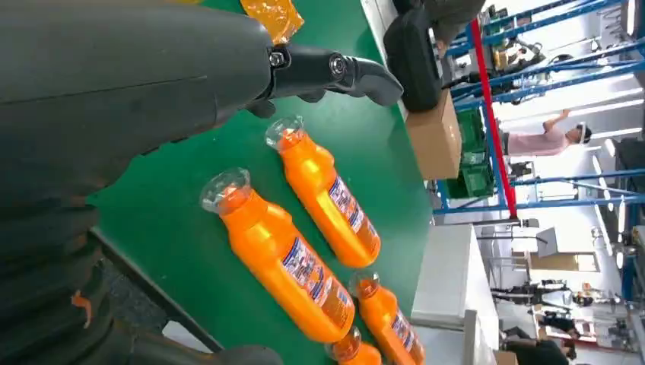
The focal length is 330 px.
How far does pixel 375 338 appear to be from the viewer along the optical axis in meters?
0.64
